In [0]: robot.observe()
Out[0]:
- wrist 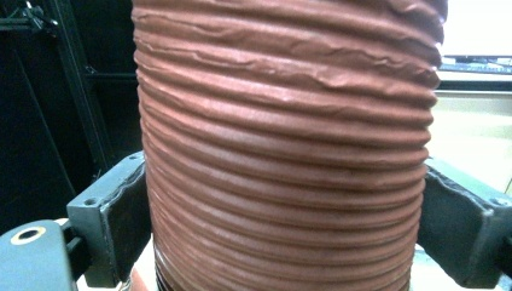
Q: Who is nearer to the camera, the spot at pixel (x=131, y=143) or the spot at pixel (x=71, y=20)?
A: The spot at pixel (x=71, y=20).
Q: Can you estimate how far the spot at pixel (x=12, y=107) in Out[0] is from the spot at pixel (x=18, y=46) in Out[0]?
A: 0.24 metres.
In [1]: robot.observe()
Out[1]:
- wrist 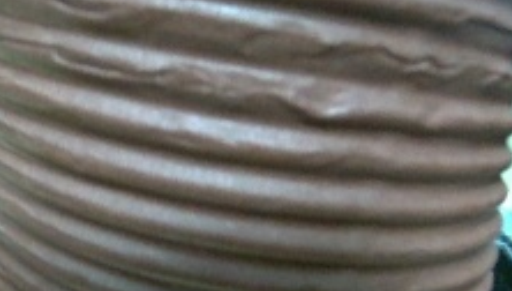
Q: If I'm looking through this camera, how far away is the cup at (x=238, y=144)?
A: 0.05 metres.
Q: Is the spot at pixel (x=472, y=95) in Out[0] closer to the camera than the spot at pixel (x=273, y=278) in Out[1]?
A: Nope.
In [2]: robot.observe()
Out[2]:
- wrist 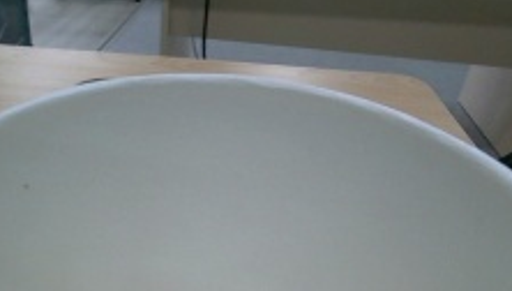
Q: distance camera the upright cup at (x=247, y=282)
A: 0.12 metres.
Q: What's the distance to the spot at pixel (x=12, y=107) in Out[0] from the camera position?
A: 1.04 metres.
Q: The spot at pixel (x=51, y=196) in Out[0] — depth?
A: 1.23 metres.
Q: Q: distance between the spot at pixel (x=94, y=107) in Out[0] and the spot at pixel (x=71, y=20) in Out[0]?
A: 0.39 metres.
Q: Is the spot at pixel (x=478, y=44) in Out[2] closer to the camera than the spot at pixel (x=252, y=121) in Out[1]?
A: Nope.
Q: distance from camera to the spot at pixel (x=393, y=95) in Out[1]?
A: 0.05 metres.
